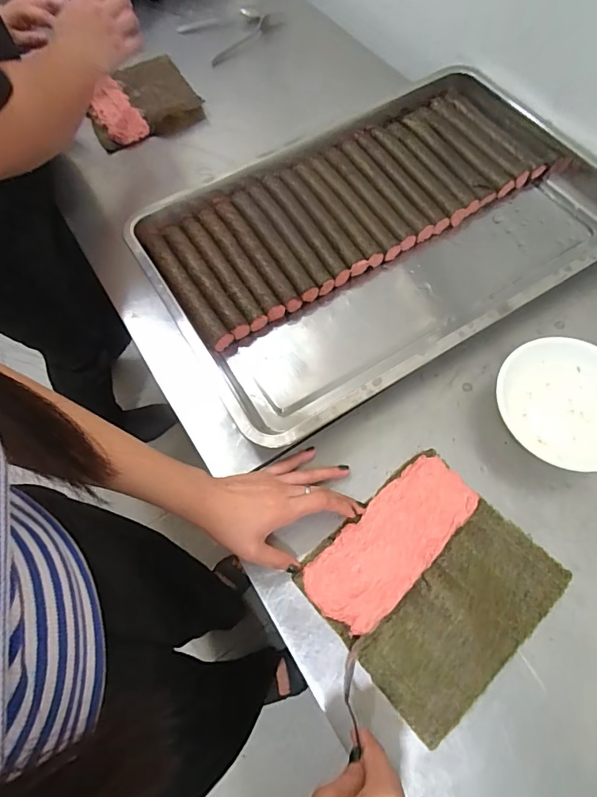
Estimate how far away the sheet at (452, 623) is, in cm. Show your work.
Opposite edges: (530, 538), (389, 703)
Real size ≈ 20.8 cm
Size in the image = √((530 − 389)² + (703 − 538)²) = 217 px
Focal length ≈ 450 px
Depth = focal length × real size / size in the image = 450 × 20.8 / 217 = 43.1 cm
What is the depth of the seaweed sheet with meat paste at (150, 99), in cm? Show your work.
Opposite edges: (96, 136), (201, 98)
Real size ≈ 18.8 cm
Size in the image = √((201 − 96)² + (136 − 98)²) = 112 px
Depth = focal length × real size / size in the image = 450 × 18.8 / 112 = 75.5 cm
